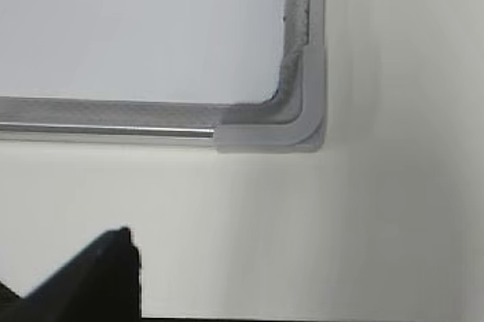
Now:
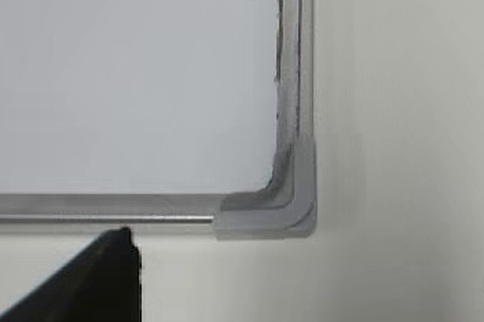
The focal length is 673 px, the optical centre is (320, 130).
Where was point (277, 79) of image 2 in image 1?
out of view
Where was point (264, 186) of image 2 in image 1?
[270, 97]
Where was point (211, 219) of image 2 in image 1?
[211, 132]
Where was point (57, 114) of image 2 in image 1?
[39, 8]
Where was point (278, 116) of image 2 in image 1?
[285, 18]
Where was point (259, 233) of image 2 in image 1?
[263, 148]
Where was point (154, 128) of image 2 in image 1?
[148, 28]
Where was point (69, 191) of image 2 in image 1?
[56, 96]
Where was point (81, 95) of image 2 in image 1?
out of view
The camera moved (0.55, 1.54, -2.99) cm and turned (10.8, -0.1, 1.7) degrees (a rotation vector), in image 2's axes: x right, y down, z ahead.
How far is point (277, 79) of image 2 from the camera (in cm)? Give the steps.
In image 1: out of view, so can't triangulate
Depth ≈ 34.9 cm
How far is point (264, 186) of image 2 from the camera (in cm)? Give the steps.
In image 1: (270, 97)
Lens distortion: small
With the camera's turn undone = (270, 97) rotated by (-10.8, 0.1, -1.7) degrees = (272, 226)
Disparity in y = 226 - 186 = 40 px
Pixels from centre = 226 - 130 = 96 px
Depth = (focal length × move down - pixels from centre × move ahead) / disparity = (673 × 1.54 - 96 × (-2.99)) / 40 = (1036.42 - (-287.04)) / 40 = 1323.46 / 40 = 33.1 cm
